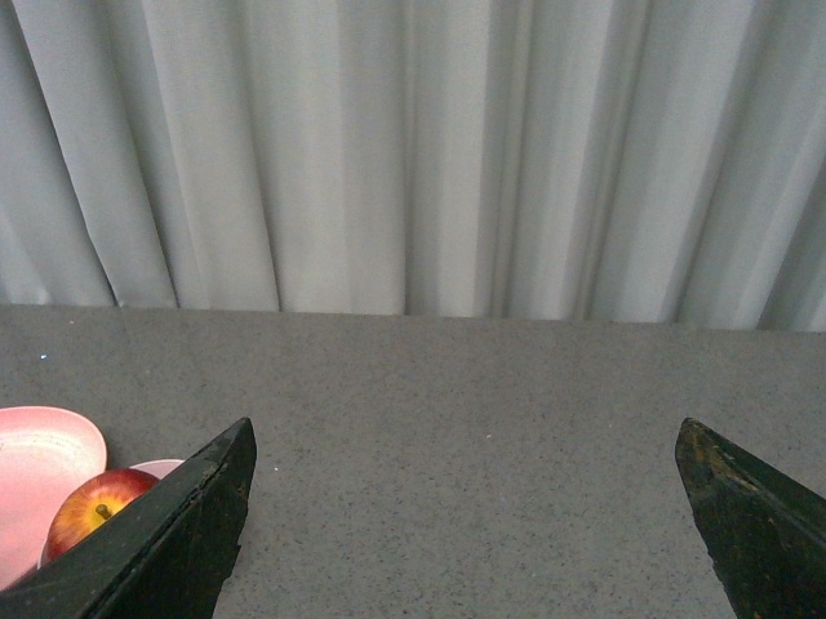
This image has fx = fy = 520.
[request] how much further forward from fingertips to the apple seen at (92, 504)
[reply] 0.144 meters along the approach axis.
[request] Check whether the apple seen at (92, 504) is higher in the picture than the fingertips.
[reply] No.
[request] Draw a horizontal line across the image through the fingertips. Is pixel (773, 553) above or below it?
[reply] In the image, pixel (773, 553) is below the fingertips.
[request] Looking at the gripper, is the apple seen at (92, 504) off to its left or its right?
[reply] That's left.
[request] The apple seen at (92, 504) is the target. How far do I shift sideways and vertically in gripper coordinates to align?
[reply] It's 0.213 meters to the left and 0.197 meters down.
